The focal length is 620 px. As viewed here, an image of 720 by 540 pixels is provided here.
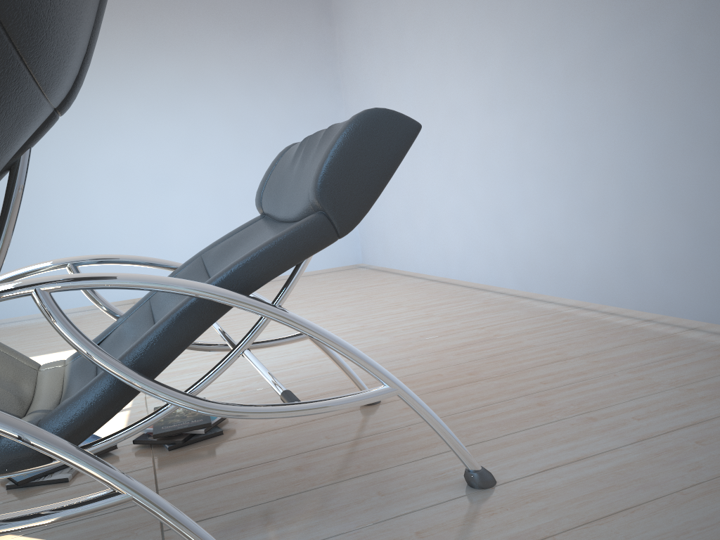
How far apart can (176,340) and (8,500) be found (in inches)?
36.9

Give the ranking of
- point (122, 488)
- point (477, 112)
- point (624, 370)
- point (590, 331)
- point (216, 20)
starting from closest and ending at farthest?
point (122, 488) < point (624, 370) < point (590, 331) < point (477, 112) < point (216, 20)

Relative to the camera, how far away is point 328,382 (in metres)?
2.60

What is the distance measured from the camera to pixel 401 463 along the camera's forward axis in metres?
1.75

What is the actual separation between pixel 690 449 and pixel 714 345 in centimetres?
104

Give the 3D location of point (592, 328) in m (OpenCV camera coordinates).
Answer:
(1.11, 0.28, 2.98)

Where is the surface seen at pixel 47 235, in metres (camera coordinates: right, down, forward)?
(-2.78, -0.31, 5.55)

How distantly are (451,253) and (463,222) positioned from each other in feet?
1.07

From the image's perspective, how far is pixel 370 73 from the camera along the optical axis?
5.68 metres

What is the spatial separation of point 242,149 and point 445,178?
234 cm

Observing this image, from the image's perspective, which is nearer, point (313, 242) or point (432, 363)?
point (313, 242)

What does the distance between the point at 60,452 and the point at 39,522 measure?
0.12 metres

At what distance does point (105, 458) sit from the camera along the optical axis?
2039mm

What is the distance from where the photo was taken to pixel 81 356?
5.94ft

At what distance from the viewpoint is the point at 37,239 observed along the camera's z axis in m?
5.52

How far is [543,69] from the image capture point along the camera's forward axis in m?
3.45

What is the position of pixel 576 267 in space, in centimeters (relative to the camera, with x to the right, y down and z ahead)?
(119, -1, 344)

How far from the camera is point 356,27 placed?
581 cm

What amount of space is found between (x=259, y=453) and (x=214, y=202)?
441cm

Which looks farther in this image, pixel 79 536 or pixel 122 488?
pixel 79 536

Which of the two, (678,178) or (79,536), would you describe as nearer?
(79,536)

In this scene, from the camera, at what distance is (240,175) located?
6.11m

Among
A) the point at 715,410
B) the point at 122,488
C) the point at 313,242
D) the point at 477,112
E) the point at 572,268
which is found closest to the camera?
the point at 122,488
